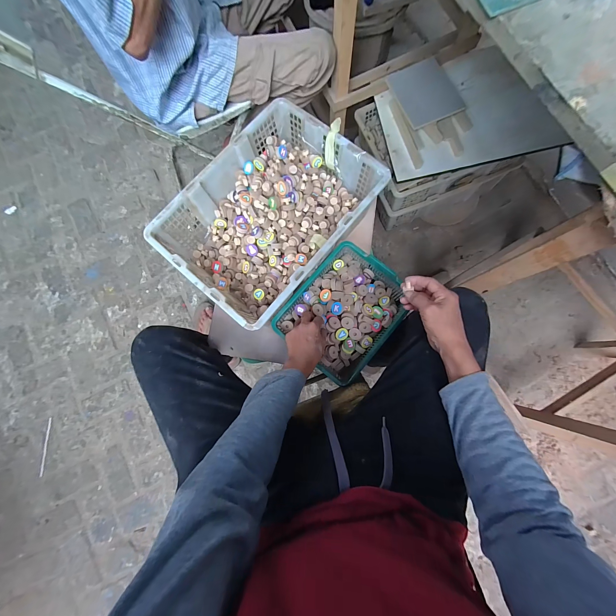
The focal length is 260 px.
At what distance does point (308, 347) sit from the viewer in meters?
0.517

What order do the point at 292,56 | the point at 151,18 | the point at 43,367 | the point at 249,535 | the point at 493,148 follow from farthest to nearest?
the point at 43,367, the point at 493,148, the point at 292,56, the point at 151,18, the point at 249,535

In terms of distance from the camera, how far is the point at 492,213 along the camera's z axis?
1.038m

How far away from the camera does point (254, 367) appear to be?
0.994 metres

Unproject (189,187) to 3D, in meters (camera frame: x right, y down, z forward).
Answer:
(-0.270, -0.274, 0.590)

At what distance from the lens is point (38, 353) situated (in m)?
1.042

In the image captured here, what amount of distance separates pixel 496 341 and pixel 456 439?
0.778 metres

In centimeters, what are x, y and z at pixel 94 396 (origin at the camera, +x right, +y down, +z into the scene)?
(-81.7, 33.8, 99.3)

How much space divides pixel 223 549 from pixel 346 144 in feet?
2.346

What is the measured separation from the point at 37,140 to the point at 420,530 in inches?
75.52

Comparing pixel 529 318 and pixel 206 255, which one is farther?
pixel 529 318

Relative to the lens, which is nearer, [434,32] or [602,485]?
[602,485]

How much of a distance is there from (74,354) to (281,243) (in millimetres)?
1015

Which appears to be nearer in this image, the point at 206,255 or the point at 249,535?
the point at 249,535

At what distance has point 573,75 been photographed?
25.9 centimetres

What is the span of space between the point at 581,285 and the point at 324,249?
0.864 meters

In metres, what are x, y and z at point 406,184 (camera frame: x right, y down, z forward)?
(0.301, -0.379, 0.792)

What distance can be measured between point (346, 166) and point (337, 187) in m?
0.058

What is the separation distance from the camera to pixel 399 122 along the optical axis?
80.1cm

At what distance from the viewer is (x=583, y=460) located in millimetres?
871

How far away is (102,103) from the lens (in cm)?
55.0

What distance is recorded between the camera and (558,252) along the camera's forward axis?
0.400m

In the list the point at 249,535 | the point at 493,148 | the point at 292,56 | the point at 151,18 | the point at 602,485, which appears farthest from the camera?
the point at 602,485
